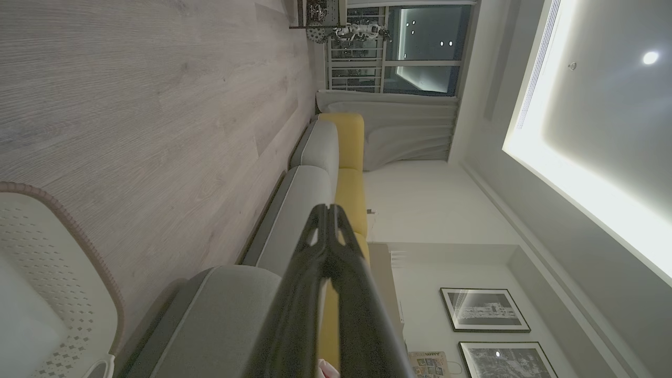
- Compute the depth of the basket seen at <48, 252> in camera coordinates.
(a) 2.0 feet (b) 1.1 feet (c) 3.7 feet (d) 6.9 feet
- b
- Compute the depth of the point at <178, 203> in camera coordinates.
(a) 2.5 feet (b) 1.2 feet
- a
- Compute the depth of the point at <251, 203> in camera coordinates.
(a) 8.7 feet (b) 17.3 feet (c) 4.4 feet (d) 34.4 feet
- c
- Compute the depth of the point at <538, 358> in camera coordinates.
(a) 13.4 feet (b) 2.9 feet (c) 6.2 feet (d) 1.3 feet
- c
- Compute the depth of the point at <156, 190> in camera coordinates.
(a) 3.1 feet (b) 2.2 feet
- b
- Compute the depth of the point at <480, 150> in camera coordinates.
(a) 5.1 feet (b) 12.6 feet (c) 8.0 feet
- b
